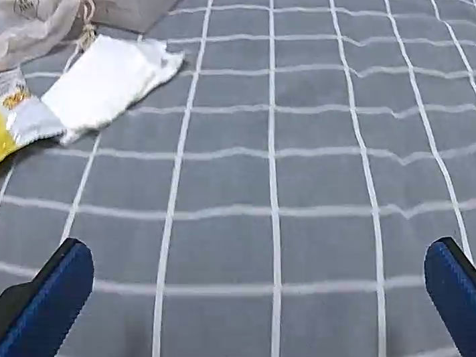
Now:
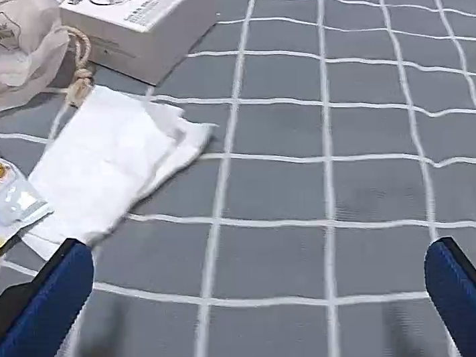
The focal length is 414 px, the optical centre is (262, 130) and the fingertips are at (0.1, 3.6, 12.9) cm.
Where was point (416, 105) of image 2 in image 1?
[345, 36]
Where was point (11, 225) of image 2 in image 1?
[29, 132]
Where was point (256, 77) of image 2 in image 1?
[219, 23]
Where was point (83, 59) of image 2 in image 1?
[89, 18]
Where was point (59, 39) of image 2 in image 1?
[72, 2]
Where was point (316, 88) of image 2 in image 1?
[265, 28]
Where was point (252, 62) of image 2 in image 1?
[217, 14]
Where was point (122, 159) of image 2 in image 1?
[119, 80]
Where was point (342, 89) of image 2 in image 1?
[285, 28]
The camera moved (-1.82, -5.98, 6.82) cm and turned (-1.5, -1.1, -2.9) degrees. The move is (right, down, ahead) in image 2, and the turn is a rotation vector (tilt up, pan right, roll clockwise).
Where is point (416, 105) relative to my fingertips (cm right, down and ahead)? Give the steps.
Match in image 1: (345, 36)
Lens distortion: small
With the camera's turn undone = (345, 36) rotated by (1.5, 1.1, 2.9) degrees = (359, 29)
Disparity in y = 29 - 105 = -76 px
Pixels from centre = 29 - 130 = -101 px
Depth = (focal length * move down - pixels from centre * move ahead) / disparity = (414 * (-5.98) - (-101) * 6.82) / (-76) = (-2475.72 - (-688.82)) / (-76) = -1786.9 / (-76) = 23.5 cm
Right of the camera ~ 9.3 cm
Down from the camera ~ -1.5 cm
From the fingertips = (right, down, depth) - fingertips = (9.3, -1.5, 23.5) - (0.1, 3.6, 12.9) = (9.2, -5.1, 10.6) cm
Would the fingertips close on that exact spot? no
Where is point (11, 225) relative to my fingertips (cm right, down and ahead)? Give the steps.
Match in image 1: (29, 132)
Lens distortion: too large to triangulate
Depth by eye ~ 15.9 cm
Right of the camera ~ -11.4 cm
Down from the camera ~ 4.3 cm
From the fingertips = (right, down, depth) - fingertips = (-11.4, 4.3, 15.9) - (0.1, 3.6, 12.9) = (-11.5, 0.7, 3.0) cm
Would the fingertips close on that exact spot? no
